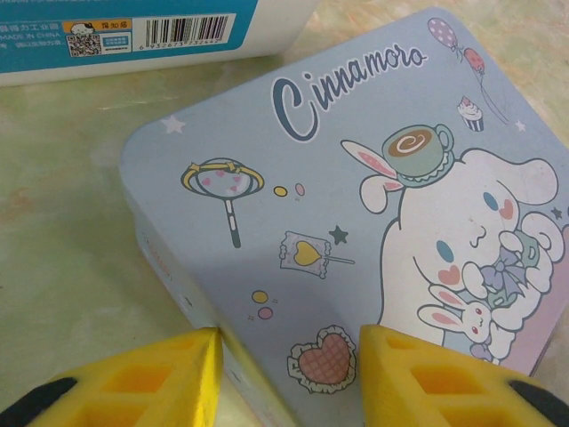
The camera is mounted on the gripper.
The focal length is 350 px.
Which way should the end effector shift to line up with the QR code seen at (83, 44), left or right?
left
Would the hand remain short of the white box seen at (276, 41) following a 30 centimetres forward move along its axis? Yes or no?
no
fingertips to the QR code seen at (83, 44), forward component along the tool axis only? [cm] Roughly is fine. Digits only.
9
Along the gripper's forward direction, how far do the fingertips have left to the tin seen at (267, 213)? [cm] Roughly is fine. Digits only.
2
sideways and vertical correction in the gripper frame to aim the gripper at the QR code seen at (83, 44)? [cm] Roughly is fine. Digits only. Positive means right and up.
(-9, 6)
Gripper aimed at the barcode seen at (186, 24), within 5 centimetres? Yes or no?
no
